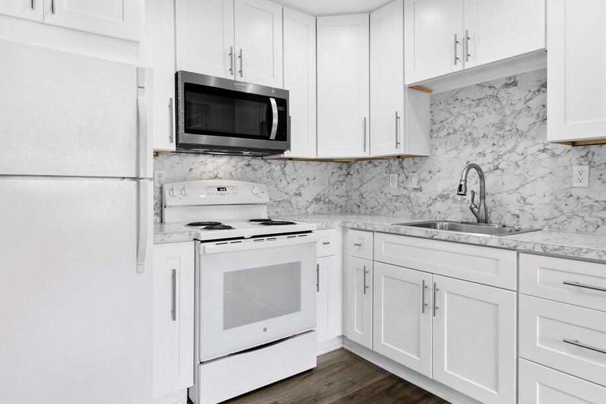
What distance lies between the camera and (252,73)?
2.50 meters

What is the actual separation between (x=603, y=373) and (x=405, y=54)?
6.45 feet

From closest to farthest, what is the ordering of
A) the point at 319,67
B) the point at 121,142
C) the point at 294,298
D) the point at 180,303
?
the point at 121,142, the point at 180,303, the point at 294,298, the point at 319,67

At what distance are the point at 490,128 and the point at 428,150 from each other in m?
0.45

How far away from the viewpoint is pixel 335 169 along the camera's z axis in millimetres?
3372

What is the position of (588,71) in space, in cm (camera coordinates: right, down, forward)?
(128, -59, 175)

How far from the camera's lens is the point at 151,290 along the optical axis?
168 cm

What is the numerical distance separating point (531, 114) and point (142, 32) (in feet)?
6.91

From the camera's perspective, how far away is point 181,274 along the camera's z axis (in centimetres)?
194

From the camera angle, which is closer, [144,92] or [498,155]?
[144,92]

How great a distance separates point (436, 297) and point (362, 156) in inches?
44.5

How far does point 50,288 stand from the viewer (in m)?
1.42

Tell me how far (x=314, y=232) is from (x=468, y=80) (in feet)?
4.53

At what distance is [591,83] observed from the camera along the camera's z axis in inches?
68.6

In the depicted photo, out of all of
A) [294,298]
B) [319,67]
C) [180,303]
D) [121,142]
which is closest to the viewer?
[121,142]

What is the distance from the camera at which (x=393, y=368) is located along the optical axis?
2446mm

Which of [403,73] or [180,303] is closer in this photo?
[180,303]

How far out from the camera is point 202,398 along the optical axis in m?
1.97

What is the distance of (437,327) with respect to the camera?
2.11m

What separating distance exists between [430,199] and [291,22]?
160cm

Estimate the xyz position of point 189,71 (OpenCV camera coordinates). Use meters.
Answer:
(-0.66, -0.76, 2.22)

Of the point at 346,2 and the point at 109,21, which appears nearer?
the point at 109,21

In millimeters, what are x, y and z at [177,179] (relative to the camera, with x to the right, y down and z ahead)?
(-824, -152, 2509)
